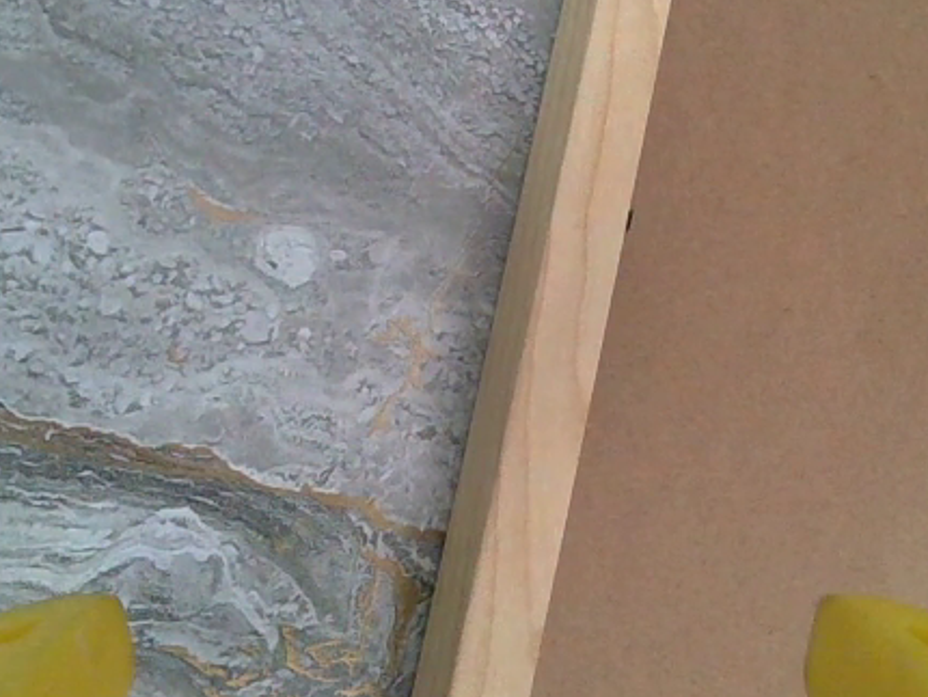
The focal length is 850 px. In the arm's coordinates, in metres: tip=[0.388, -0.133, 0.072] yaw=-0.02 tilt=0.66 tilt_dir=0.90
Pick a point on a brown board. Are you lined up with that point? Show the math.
Brown board: pixel (866, 387)
Where the gripper would land if it went straight down: (330, 550)
Offset right in the picture ≈ 0.119 m
Offset up in the picture ≈ 0.026 m
Picture right, in the arm's axes = (cos(yaw), sin(yaw)) = (cos(-0.02), sin(-0.02)) = (1.000, -0.020)
Picture up, in the arm's axes = (-sin(yaw), cos(yaw)) = (0.020, 1.000)
Move = offset right × picture right + offset up × picture up = 0.119 × (1.000, -0.020) + 0.026 × (0.020, 1.000) = (0.120, 0.024) m
Goal = tip + move = (0.388, -0.133) + (0.120, 0.024) = (0.508, -0.109) m
Length of the move = √(0.120² + 0.024²) = 0.122 m
Lined up (within 0.02 m)? 0.122 ≥ 0.02, so no
